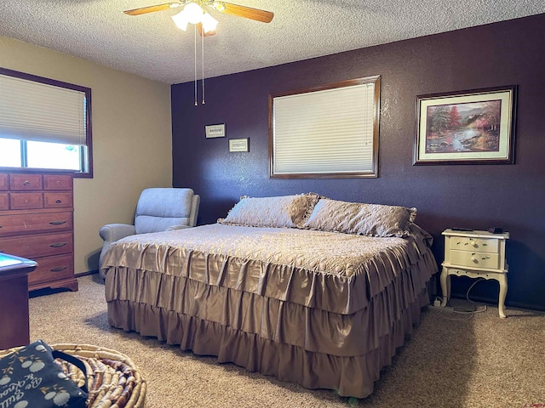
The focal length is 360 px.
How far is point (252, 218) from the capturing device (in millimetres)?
3508

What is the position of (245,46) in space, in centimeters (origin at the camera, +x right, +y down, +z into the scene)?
(-27, -159, 362)

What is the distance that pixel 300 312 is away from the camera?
187 cm

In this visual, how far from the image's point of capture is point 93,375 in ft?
3.39

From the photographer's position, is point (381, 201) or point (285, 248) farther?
point (381, 201)

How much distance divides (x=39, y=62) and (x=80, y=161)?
1070 millimetres

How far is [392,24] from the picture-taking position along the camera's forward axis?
3.11 metres

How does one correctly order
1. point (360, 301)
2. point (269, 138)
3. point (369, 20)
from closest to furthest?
1. point (360, 301)
2. point (369, 20)
3. point (269, 138)

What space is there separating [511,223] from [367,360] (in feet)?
7.12

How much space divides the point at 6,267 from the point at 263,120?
3.29m

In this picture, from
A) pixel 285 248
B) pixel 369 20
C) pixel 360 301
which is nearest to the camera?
pixel 360 301

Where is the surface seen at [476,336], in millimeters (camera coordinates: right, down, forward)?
(1413, 918, 2496)

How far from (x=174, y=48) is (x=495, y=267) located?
3542mm

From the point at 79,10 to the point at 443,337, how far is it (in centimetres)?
367

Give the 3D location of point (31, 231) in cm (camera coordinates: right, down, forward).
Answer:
(-216, 25, 323)

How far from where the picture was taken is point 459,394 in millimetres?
1790

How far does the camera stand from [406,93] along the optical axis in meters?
3.49

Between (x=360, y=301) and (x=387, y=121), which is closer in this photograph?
(x=360, y=301)

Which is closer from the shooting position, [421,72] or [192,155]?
[421,72]

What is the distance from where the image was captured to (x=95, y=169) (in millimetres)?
4180

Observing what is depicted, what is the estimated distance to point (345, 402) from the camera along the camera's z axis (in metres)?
1.73

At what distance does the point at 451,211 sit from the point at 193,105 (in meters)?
3.43

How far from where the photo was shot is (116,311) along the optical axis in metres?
2.58
